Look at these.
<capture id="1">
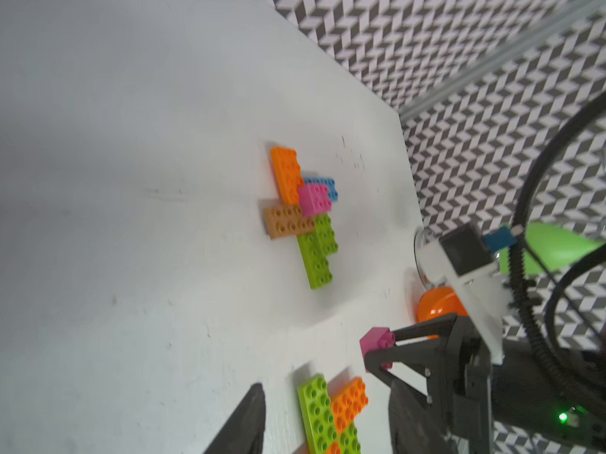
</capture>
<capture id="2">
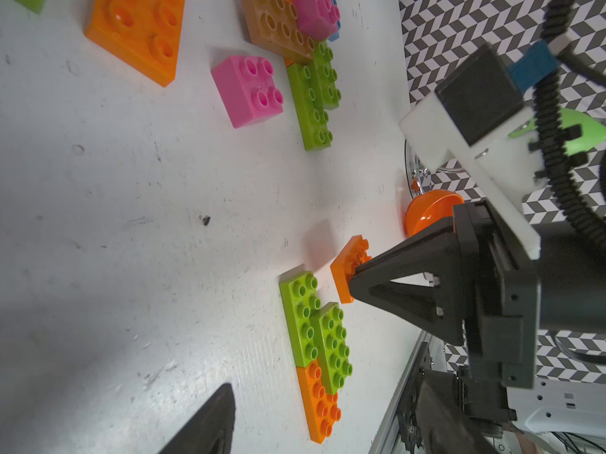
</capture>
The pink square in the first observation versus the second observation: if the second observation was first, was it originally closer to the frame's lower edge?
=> no
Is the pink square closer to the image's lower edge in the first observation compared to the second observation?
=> yes
